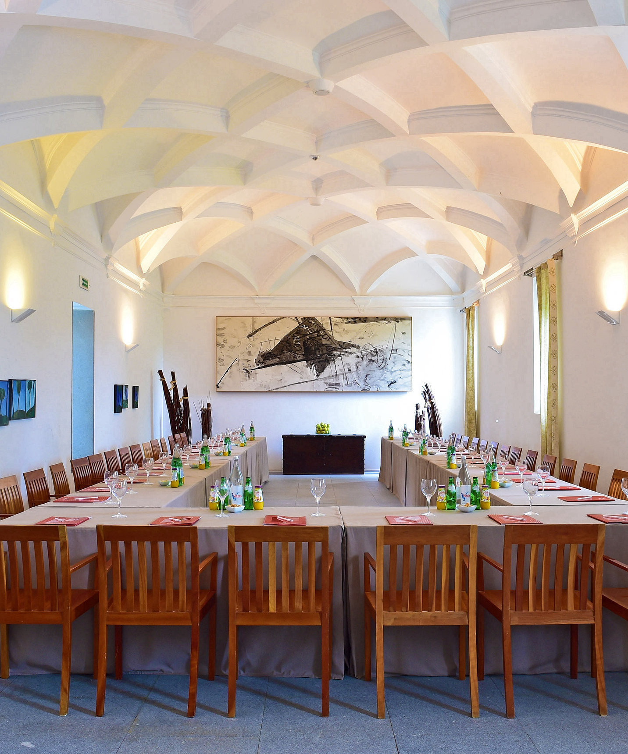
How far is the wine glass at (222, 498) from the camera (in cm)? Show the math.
Edge pixels: (224, 477), (221, 517)
Real span ≈ 26.1 cm
Span in pixels = √((224 − 221)² + (517 − 477)²) = 40 px
Focal length ≈ 590 px
Depth = focal length × real span ÷ span in pixels = 590 × 26.1 ÷ 40 = 385.0 cm
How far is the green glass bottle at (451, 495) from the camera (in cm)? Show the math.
Edge pixels: (451, 476), (451, 510)
Real span ≈ 23.6 cm
Span in pixels = 510 − 476 = 34 px
Depth = focal length × real span ÷ span in pixels = 590 × 23.6 ÷ 34 = 409.5 cm
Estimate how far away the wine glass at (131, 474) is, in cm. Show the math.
Edge pixels: (130, 463), (132, 492)
Real span ≈ 26.1 cm
Span in pixels = √((132 − 130)² + (492 − 463)²) = 29 px
Depth = focal length × real span ÷ span in pixels = 590 × 26.1 ÷ 29 = 531.0 cm
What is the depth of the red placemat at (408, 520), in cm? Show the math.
Edge pixels: (387, 520), (429, 519)
Real span ≈ 26.4 cm
Span in pixels = √((429 − 387)² + (520 − 519)²) = 42 px
Depth = focal length × real span ÷ span in pixels = 590 × 26.4 ÷ 42 = 370.9 cm
